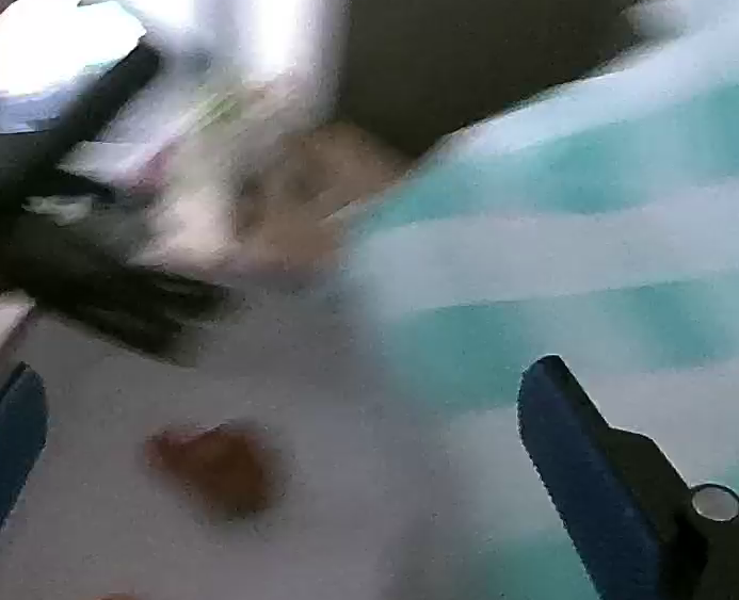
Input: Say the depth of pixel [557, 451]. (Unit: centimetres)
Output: 10.4 centimetres
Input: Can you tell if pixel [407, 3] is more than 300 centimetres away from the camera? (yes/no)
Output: no
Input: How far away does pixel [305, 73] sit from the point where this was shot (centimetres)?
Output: 134.9 centimetres
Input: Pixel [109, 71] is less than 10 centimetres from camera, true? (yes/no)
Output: no
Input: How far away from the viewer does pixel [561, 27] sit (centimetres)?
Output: 85.3 centimetres
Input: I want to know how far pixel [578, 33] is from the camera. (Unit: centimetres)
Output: 83.7 centimetres
